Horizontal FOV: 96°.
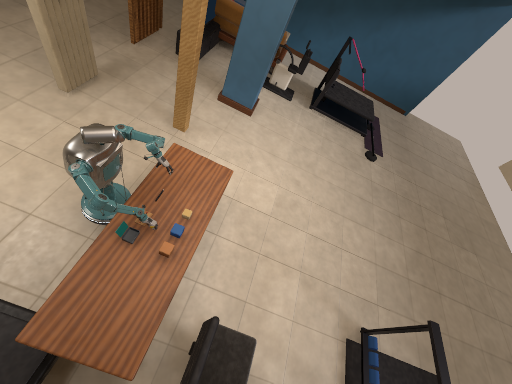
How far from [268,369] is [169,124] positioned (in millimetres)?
3439

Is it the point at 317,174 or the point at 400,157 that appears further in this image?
the point at 400,157

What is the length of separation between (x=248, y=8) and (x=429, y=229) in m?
4.900

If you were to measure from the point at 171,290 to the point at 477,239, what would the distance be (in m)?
6.123

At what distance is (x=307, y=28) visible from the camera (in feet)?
19.916

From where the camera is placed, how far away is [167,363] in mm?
2086

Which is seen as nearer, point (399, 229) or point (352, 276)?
point (352, 276)

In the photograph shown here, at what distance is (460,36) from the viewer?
5384 millimetres

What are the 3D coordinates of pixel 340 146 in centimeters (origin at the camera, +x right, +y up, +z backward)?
(179.9, 96.9, -492.8)

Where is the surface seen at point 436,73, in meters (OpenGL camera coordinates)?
(4.706, 3.089, -6.035)

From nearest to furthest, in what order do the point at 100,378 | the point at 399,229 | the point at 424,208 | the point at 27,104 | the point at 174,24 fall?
the point at 100,378 < the point at 27,104 < the point at 399,229 < the point at 424,208 < the point at 174,24

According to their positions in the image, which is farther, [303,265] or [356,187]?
[356,187]

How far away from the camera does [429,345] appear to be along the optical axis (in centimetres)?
311.1

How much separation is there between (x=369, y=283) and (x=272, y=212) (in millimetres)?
1712

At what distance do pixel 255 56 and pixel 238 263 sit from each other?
3.087 metres

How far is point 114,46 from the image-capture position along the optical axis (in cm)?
412.9

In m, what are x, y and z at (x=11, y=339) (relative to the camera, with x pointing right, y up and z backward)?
(-1.790, -1.080, -1.695)

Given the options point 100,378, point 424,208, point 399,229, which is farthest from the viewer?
point 424,208

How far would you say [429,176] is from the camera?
5.567 metres

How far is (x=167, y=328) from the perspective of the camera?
7.291 ft

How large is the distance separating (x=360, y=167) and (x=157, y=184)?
4050 mm

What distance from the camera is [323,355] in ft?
8.464

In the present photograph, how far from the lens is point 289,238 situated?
324.7cm
